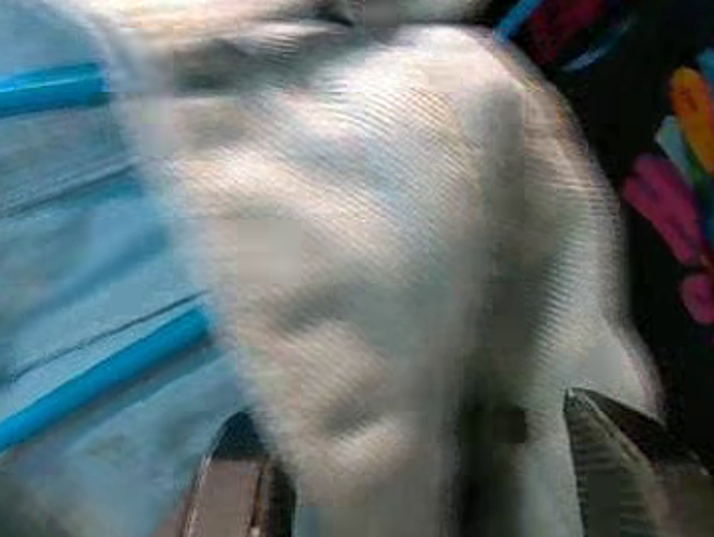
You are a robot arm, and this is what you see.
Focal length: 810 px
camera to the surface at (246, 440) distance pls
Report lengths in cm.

8.6 centimetres

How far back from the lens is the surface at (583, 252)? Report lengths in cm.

12.0 centimetres

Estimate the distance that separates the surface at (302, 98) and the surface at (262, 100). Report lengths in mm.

5 millimetres

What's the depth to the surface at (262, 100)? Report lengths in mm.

95 millimetres

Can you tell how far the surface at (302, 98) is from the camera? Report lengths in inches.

3.8 inches

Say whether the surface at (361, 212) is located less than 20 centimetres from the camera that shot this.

yes

